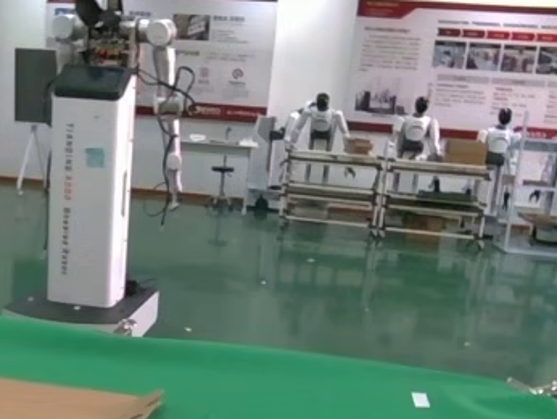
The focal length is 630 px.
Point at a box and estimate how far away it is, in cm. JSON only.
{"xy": [461, 152], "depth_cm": 619.1}
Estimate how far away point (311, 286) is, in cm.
431.1
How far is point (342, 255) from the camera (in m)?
5.197
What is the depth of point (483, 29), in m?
6.279
